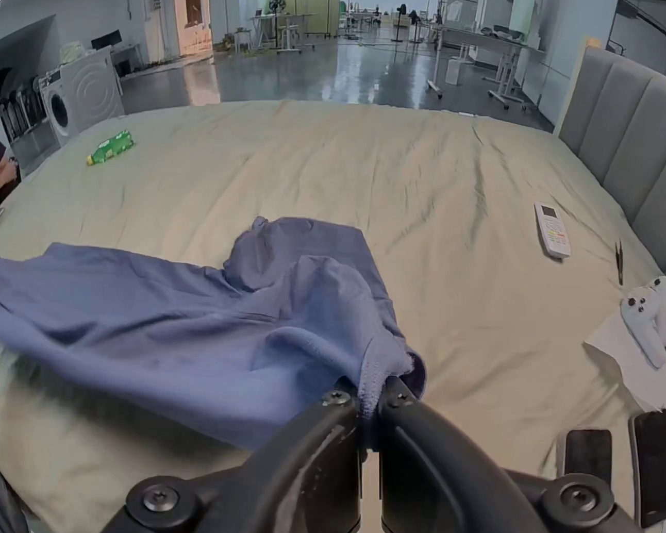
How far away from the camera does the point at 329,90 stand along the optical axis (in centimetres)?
267.7

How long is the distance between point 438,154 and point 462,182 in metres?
0.114

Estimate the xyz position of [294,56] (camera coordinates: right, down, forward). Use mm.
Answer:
(-764, -3485, 4086)

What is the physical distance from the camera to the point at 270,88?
111.28 inches

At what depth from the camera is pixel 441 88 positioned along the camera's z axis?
2.686 meters

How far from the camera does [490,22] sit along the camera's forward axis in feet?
11.018

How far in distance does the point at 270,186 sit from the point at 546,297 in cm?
48.5

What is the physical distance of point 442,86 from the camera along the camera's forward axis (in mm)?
2772

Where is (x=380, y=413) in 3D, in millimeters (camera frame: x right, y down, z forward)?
(13, 44, 80)

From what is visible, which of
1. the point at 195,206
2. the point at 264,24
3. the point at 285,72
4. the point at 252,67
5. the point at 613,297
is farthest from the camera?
the point at 264,24

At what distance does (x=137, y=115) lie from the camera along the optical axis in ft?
3.146

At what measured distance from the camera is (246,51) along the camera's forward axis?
473.0cm

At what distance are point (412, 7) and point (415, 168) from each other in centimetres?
676.3

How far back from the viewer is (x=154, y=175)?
570 mm

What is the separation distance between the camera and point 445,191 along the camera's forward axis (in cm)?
49.1

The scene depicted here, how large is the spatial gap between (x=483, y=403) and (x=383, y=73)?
392.9 cm

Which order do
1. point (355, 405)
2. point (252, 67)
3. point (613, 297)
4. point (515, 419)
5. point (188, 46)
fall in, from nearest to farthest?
point (355, 405)
point (515, 419)
point (613, 297)
point (252, 67)
point (188, 46)

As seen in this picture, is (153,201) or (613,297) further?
(153,201)

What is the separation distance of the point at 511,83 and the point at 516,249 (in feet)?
11.317

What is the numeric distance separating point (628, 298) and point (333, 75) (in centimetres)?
378.8

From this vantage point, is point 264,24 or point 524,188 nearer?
point 524,188

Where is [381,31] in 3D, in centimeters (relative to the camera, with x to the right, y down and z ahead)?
(87.9, -504.5, 487.9)

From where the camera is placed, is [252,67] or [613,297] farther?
[252,67]
